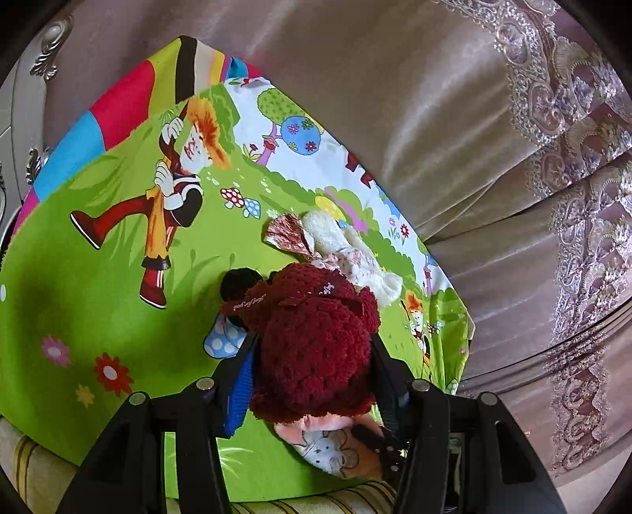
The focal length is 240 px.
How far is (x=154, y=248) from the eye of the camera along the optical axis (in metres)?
0.196

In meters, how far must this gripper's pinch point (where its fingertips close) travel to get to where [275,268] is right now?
0.184

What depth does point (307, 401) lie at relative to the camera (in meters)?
0.089

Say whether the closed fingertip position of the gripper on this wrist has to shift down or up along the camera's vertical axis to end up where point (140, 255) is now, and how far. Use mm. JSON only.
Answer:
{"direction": "up", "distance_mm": 51}

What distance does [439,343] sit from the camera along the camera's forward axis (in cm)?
59.5

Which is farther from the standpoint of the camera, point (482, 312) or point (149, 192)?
point (482, 312)

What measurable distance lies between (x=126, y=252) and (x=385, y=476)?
0.310 metres

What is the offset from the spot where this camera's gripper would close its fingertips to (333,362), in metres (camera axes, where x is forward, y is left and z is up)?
(-0.037, -0.009, -0.001)

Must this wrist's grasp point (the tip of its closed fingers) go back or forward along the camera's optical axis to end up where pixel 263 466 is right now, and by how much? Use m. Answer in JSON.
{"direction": "forward", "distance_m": 0.047}

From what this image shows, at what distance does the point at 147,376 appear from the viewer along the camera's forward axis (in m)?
0.149

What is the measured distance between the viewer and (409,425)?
0.064 meters

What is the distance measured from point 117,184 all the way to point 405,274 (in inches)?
25.28

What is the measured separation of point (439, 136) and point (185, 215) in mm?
508

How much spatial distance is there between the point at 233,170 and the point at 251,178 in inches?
1.29

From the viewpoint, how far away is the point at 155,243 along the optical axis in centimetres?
19.8

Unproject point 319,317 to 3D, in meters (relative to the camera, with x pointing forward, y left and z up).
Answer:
(0.102, -0.004, -0.019)

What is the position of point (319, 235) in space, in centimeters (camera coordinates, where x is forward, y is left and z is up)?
(35.0, -1.1, 5.5)

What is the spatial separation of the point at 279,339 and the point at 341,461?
7.86 inches

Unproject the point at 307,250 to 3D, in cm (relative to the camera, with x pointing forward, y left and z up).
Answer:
(32.5, 0.5, 3.0)

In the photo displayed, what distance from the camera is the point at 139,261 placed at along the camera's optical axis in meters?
0.179

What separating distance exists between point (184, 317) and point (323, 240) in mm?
218

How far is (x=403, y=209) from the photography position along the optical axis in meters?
0.650

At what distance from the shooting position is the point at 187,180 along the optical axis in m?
0.247

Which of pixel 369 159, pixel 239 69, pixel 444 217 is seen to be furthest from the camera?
pixel 444 217

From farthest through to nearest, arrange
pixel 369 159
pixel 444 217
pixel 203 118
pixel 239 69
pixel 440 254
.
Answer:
pixel 440 254 > pixel 444 217 > pixel 369 159 > pixel 239 69 > pixel 203 118

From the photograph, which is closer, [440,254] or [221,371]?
[221,371]

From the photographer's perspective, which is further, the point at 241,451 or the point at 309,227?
the point at 309,227
